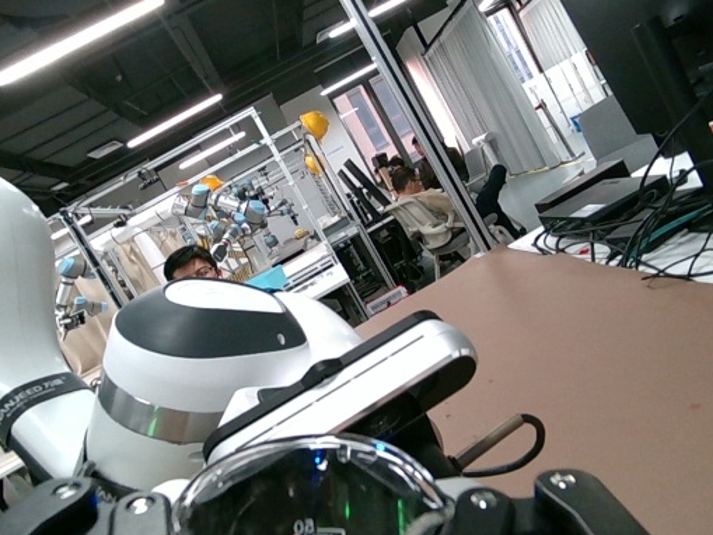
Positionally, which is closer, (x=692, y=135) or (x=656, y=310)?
(x=656, y=310)

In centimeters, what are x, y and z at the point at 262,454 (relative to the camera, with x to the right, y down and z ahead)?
(-2.2, 4.4, 12.8)

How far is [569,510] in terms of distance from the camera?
95mm

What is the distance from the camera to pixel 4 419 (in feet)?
1.228

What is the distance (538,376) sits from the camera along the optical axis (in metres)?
0.675

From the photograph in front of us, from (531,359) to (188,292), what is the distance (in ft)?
1.761

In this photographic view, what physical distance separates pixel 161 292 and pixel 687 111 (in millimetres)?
770

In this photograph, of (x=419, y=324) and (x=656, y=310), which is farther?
(x=656, y=310)

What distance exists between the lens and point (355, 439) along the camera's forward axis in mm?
139

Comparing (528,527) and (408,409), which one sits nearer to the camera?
(528,527)

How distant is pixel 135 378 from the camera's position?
286 mm

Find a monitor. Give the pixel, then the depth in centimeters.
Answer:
(708,21), 72.6 centimeters

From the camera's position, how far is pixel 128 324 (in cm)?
30.1

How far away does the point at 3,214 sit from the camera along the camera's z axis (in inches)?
15.72

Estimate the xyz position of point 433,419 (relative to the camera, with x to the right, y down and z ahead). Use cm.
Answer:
(10.1, 19.8, 71.4)

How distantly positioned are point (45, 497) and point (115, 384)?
0.681 ft

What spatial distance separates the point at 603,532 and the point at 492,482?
1.573ft

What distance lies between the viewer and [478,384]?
741mm
